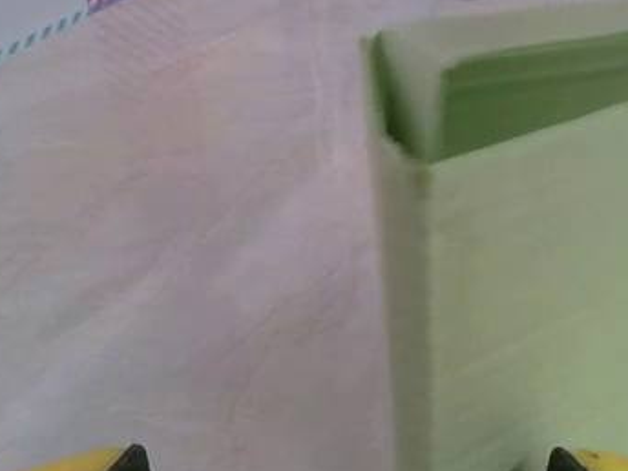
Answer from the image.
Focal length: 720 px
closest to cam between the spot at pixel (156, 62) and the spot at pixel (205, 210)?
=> The spot at pixel (205, 210)
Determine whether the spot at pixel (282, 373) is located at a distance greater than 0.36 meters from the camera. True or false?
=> False
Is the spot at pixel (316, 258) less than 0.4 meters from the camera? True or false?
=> True
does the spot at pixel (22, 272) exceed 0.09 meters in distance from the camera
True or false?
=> True
